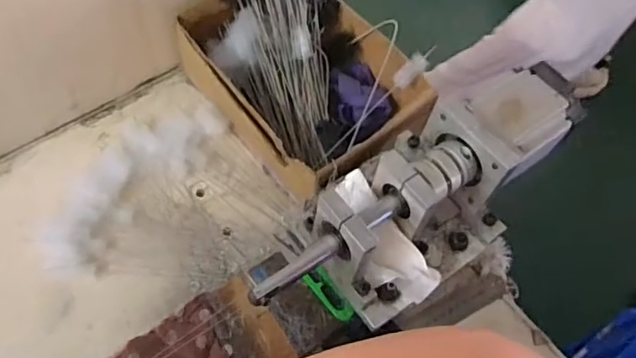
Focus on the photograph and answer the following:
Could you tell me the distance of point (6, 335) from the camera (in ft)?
1.723

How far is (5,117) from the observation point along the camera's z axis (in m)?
0.626

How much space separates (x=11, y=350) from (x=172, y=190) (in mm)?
247

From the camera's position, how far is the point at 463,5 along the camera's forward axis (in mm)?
2127

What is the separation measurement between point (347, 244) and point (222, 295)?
5.83 inches

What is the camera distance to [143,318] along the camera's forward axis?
0.558 metres

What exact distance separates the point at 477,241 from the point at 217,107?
14.25 inches

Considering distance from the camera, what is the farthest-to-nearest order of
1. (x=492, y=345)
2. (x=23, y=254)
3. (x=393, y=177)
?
(x=23, y=254) → (x=393, y=177) → (x=492, y=345)

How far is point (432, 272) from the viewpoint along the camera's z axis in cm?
49.8

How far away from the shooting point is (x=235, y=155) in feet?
2.197

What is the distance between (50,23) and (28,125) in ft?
0.489

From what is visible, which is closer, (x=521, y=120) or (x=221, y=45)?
(x=521, y=120)

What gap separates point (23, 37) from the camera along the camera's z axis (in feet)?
1.837

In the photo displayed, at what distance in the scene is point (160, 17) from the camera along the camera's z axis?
663 mm

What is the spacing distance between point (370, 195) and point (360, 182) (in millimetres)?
15

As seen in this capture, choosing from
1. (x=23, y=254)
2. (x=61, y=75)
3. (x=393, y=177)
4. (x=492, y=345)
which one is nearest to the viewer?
(x=492, y=345)

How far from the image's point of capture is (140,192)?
0.619 metres

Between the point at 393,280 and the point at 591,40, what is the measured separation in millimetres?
846

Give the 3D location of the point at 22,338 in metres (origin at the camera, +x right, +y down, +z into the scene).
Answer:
(-0.310, 0.167, 0.524)

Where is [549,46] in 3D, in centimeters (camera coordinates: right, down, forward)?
(47.6, -27.1, 118.7)

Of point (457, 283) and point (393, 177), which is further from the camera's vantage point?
point (457, 283)

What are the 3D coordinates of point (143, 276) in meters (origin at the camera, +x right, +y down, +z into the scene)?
(-0.196, 0.109, 0.578)

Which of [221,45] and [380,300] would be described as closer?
[380,300]
